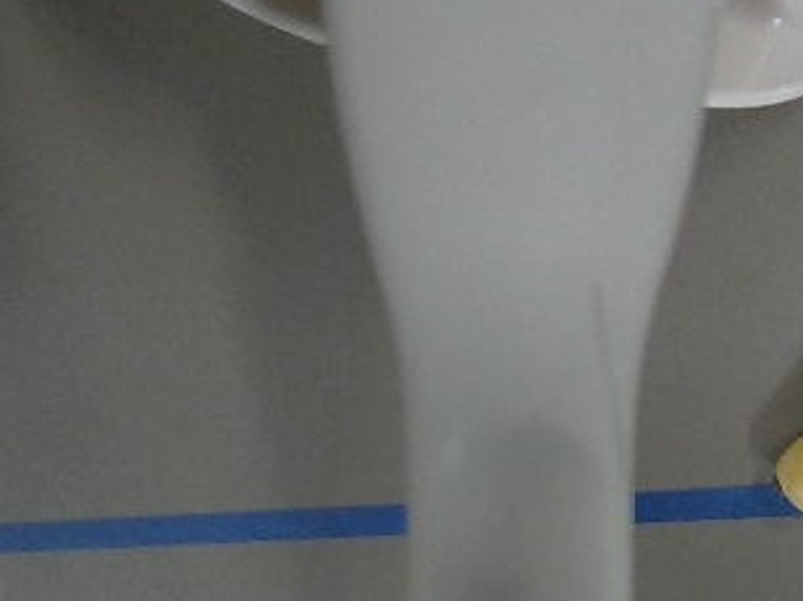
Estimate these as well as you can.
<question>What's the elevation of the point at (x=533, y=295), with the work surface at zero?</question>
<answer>14.1 cm</answer>
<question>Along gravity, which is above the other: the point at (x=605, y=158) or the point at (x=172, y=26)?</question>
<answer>the point at (x=605, y=158)</answer>
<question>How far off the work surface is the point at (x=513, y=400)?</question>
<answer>14.5 cm</answer>
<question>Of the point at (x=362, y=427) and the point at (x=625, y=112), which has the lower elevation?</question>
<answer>the point at (x=362, y=427)</answer>
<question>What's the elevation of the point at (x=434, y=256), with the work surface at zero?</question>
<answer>13.8 cm</answer>
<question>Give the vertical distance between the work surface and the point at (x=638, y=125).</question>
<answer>13.1 cm</answer>
